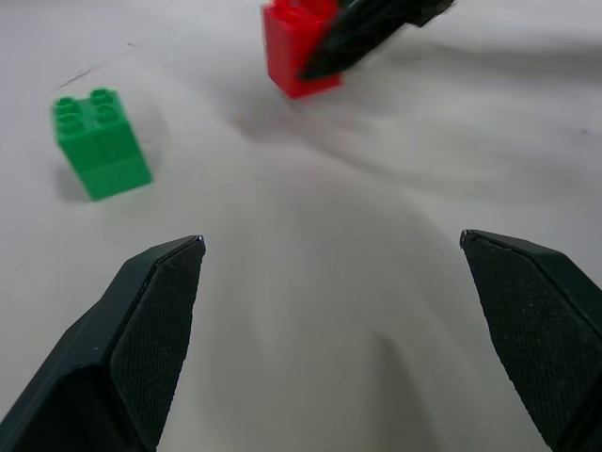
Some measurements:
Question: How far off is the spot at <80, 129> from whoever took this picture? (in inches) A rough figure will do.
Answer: It's about 6 inches away.

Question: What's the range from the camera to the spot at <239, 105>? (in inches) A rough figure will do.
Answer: 9 inches.

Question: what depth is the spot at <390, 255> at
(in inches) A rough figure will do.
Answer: 6 inches or so.

